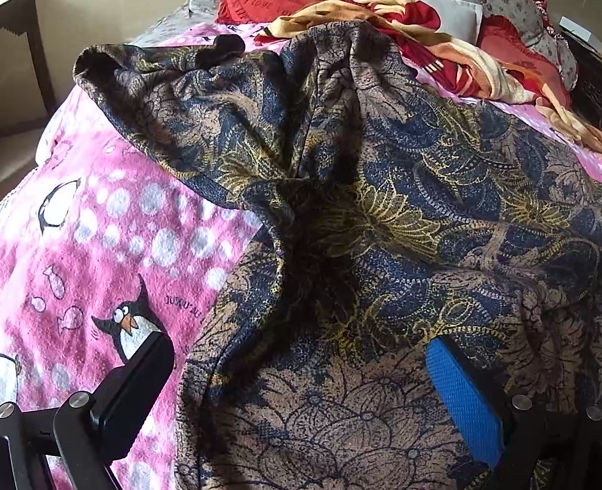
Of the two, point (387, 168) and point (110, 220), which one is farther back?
Point (387, 168)

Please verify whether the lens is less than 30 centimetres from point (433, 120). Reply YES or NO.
YES

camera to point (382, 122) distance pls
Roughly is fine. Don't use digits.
Twenty-three centimetres

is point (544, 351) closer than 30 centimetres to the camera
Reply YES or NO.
YES

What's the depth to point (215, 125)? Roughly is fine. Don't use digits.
Twenty-one centimetres

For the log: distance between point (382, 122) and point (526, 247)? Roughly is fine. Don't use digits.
Fifteen centimetres

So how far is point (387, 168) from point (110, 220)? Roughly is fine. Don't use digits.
Twenty centimetres

